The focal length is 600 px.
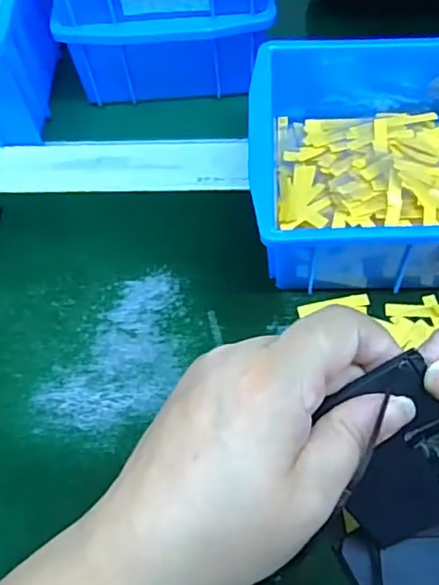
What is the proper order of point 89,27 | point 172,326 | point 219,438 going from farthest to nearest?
1. point 89,27
2. point 172,326
3. point 219,438

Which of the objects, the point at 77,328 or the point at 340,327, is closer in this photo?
the point at 340,327

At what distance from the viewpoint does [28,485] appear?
29.3 cm

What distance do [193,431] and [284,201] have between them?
0.642ft

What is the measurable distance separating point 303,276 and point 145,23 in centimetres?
17.8

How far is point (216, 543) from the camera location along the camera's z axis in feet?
0.558

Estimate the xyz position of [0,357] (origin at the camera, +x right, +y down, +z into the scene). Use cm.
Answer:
(-11.7, 3.6, 32.8)

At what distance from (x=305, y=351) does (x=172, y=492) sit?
5.8 centimetres

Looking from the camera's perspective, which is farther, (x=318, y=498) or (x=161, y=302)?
(x=161, y=302)

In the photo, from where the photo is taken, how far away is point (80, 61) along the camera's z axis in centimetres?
38.9

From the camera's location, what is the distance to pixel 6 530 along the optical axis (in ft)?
0.927

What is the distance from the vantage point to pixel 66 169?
39.1 cm

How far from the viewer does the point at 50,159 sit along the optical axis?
398 millimetres

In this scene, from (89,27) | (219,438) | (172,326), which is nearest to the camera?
(219,438)

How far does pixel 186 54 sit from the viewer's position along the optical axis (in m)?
0.383

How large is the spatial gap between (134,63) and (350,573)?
32.0 cm

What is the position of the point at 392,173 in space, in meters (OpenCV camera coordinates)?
(0.097, -0.065, 0.331)

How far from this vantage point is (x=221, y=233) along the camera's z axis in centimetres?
35.7

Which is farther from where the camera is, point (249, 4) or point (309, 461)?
point (249, 4)

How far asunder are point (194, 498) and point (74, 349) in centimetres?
17.3

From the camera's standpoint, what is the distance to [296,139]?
1.232 feet

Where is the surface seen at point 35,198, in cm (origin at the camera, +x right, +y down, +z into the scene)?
(-11.1, -5.7, 37.7)

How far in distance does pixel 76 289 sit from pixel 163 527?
0.197 metres
